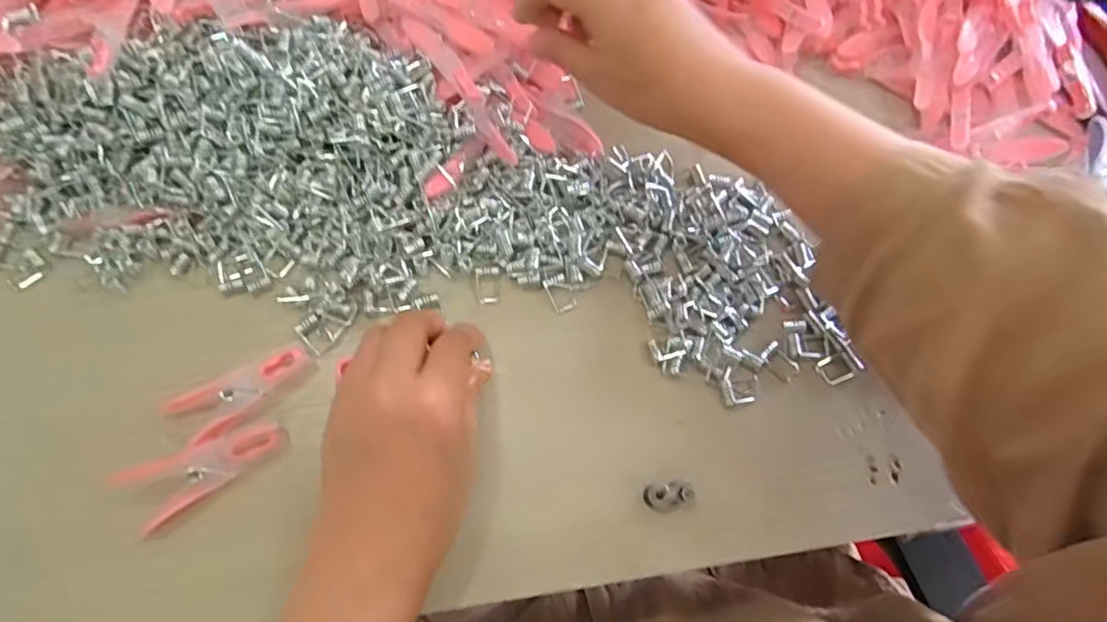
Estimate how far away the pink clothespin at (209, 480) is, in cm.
31.2
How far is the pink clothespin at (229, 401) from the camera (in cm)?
33.2
